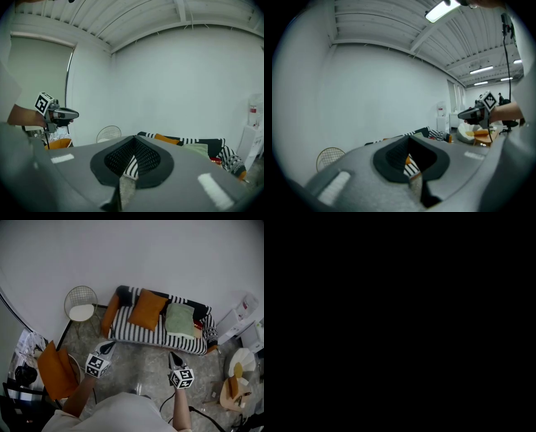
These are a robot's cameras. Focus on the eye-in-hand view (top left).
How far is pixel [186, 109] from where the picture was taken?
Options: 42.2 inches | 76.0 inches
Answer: 42.2 inches
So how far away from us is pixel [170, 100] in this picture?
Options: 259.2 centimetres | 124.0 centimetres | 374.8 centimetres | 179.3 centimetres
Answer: 124.0 centimetres
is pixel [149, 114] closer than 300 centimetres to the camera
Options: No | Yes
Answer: Yes
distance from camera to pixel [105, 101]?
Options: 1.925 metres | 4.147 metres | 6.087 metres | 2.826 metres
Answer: 1.925 metres
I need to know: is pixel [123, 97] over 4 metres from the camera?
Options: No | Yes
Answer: No
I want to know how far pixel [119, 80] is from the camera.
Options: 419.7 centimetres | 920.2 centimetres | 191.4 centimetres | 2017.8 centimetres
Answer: 191.4 centimetres
